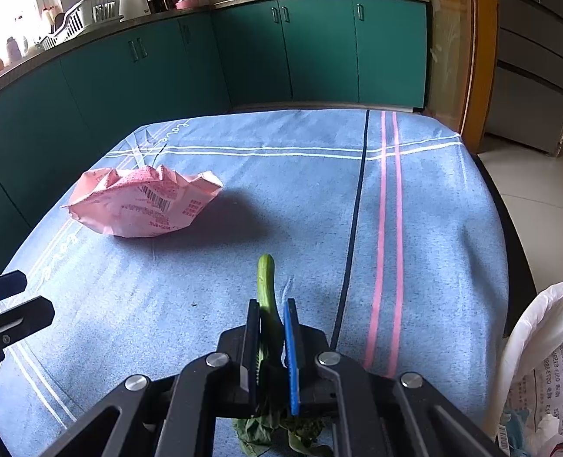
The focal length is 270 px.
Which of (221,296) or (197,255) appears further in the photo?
(197,255)

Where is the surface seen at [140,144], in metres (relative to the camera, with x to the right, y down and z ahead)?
(-0.229, -0.140, 0.381)

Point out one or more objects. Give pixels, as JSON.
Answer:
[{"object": "green vegetable stalk", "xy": [267, 279]}]

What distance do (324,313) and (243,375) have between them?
0.286 feet

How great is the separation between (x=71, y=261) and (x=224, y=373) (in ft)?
0.808

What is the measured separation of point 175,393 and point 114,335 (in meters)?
0.135

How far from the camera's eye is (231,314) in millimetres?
158

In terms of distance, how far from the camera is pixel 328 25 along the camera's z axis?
1208 mm

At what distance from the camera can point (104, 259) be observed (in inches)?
8.24

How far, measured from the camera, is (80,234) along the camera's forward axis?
0.242 m

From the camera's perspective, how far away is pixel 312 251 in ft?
0.609

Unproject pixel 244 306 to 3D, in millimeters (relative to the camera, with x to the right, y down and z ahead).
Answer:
(-23, 49, 161)

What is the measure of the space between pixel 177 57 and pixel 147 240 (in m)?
1.300

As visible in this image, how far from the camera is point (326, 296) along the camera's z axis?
0.159 meters

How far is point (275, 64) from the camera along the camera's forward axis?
57.62 inches

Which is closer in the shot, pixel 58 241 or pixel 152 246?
pixel 152 246

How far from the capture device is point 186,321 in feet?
0.516

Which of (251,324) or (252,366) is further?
(251,324)
